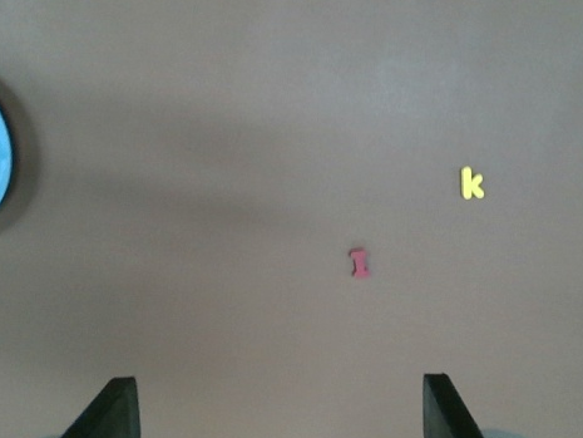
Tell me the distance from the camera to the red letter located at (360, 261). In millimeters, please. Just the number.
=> 533
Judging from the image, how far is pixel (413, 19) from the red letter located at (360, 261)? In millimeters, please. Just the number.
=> 258
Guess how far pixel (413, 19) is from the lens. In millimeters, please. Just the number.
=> 477
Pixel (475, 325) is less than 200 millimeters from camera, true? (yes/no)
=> No
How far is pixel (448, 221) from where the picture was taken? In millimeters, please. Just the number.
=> 525
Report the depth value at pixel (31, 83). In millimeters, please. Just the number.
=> 504
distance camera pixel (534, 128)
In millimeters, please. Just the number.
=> 499
